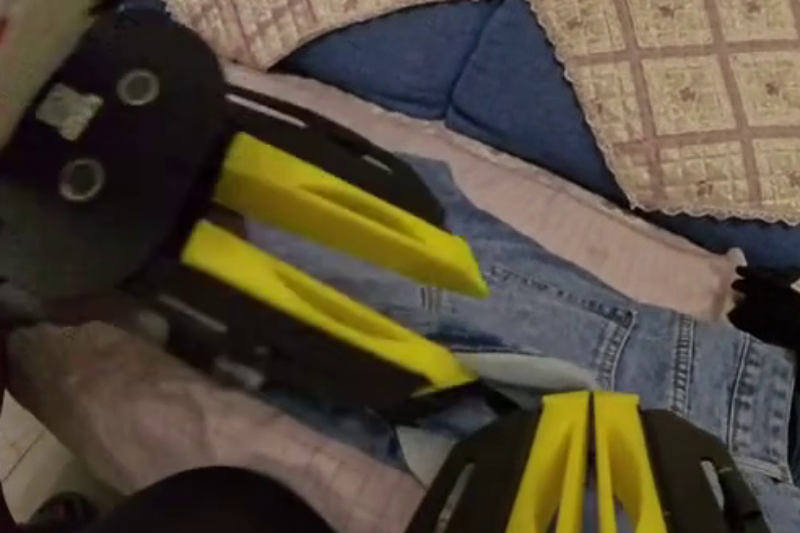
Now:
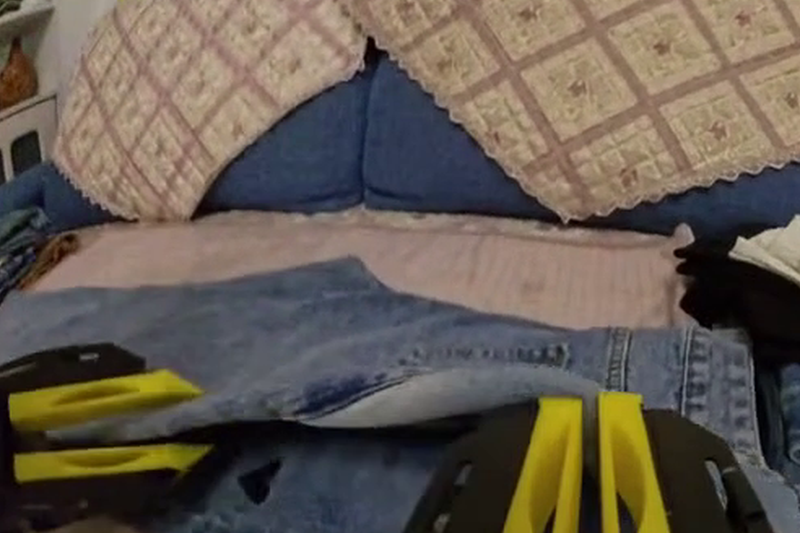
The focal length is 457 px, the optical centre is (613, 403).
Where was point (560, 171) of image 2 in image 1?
[645, 160]
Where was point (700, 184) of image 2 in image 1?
[763, 218]
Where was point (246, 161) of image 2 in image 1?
[348, 36]
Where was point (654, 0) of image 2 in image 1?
[779, 44]
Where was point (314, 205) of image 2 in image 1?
[395, 103]
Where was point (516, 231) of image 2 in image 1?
[584, 199]
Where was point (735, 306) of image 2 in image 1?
[791, 329]
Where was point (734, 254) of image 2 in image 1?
[796, 287]
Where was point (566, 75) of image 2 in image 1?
[681, 78]
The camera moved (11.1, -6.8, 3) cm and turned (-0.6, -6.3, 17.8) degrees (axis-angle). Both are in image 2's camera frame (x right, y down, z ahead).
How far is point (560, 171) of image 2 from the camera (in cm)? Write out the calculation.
Same point in image 1: (645, 160)
Lens distortion: too large to triangulate
Depth ~ 86.3 cm
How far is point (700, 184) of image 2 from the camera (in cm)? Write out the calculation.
Same point in image 1: (763, 218)
Lens distortion: too large to triangulate
Depth ~ 87.6 cm
